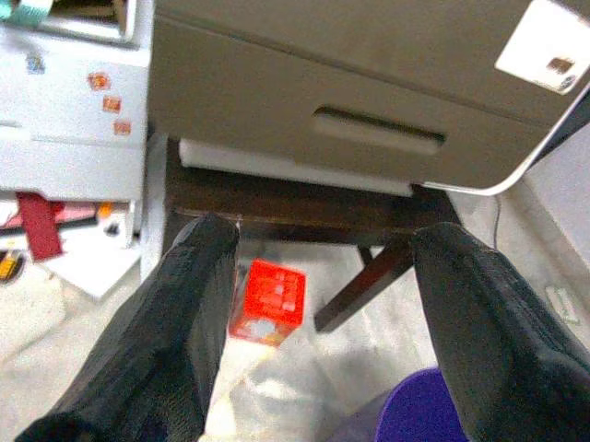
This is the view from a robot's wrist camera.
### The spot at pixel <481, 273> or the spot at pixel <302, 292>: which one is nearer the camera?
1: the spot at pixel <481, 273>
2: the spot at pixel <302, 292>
1

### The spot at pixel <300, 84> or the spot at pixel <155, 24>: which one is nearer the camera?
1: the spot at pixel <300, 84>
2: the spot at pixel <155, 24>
2

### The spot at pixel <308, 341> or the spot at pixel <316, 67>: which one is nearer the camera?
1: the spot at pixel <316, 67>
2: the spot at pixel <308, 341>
1

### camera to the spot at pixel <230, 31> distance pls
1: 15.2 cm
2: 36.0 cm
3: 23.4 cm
3

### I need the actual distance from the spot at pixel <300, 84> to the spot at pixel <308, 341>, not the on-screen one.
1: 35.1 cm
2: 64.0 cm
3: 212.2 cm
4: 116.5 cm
2

